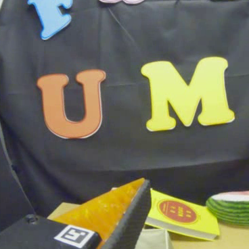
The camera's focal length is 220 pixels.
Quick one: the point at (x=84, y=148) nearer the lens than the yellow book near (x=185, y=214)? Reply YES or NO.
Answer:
NO.
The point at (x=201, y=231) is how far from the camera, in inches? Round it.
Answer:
About 22 inches from the camera.
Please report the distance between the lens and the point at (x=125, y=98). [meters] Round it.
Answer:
About 0.91 meters from the camera.
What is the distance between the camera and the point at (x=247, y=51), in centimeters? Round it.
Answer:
77 centimeters, roughly.
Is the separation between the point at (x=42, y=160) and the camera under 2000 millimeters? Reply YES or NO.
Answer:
YES.
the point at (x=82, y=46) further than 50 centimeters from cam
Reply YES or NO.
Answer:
YES.
